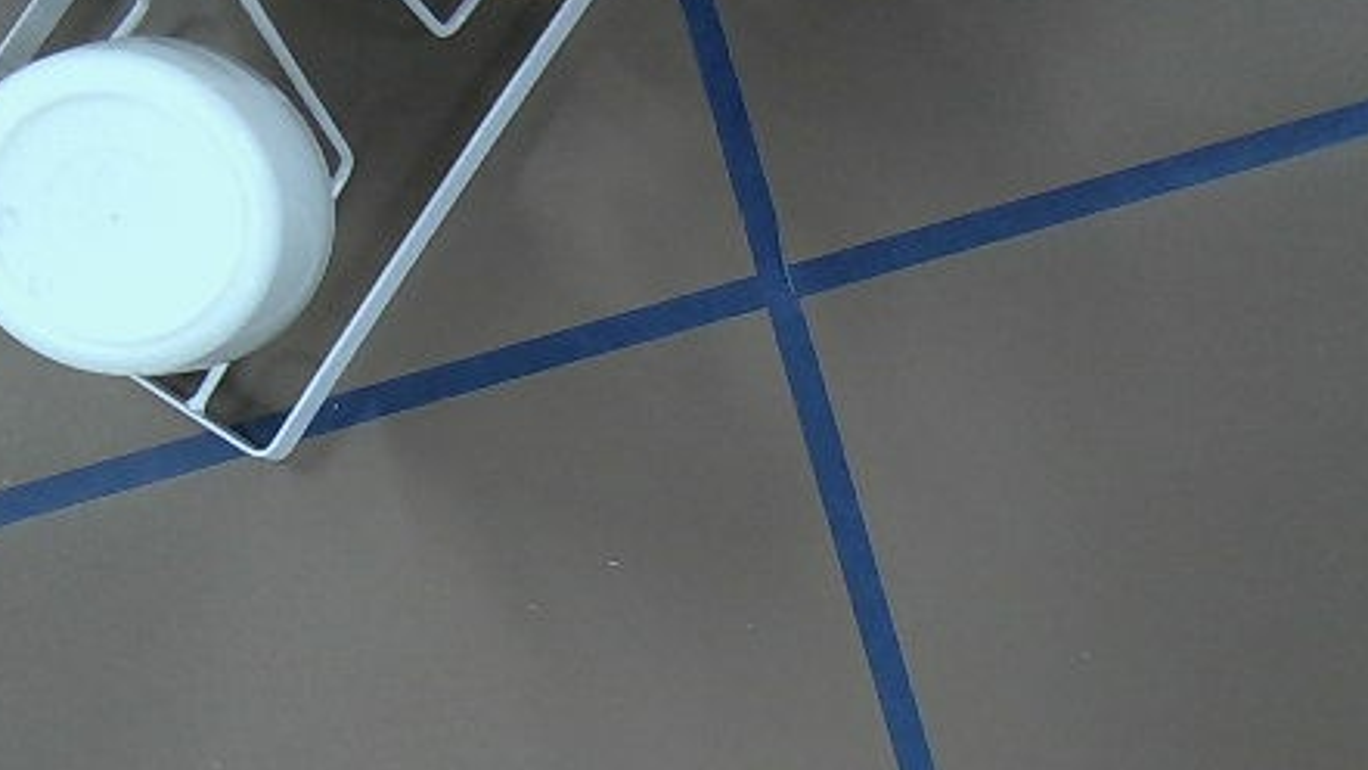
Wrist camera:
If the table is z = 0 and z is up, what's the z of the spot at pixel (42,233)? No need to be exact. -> about 16 centimeters
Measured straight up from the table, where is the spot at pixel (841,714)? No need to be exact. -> about 0 centimeters
